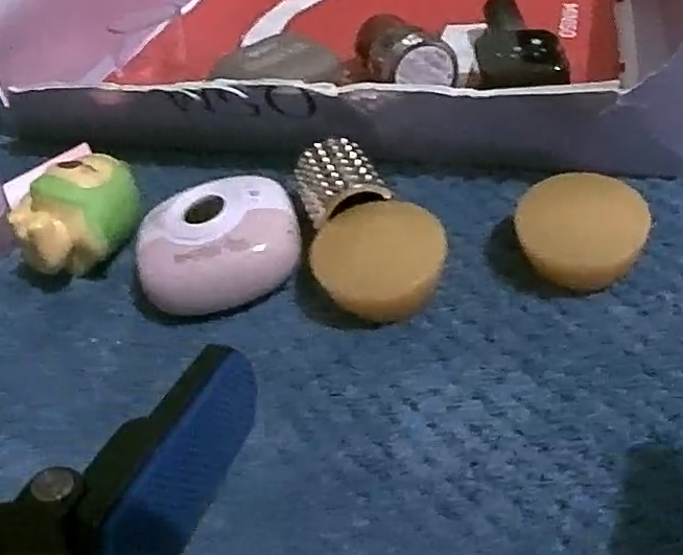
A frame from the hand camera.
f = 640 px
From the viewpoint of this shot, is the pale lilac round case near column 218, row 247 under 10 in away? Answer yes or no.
Yes.
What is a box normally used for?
It is normally used for holding and storing things.
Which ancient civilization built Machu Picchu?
The Inca
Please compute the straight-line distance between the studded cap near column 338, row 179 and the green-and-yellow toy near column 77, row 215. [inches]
It's about 3.4 in.
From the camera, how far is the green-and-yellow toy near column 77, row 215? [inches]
That's 7.7 in.
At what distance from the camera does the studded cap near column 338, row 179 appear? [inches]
It's about 7.4 in away.
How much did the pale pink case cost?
I can't tell its price from the photo.
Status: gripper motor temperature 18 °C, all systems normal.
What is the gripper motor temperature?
18 °C
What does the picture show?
Several small objects, including a green-and-yellow toy, a pale pink rounded case and two tan discs, sit on a blue textured surface in front of an open box holding more items.
